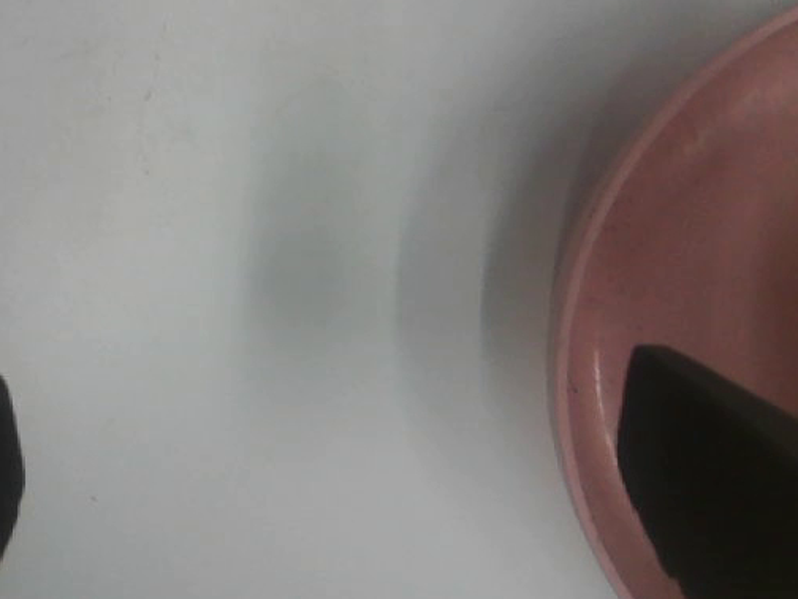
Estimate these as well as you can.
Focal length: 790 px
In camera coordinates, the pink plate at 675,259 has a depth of 22.9 cm.
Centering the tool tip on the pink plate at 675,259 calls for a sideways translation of 10.9 cm to the right.
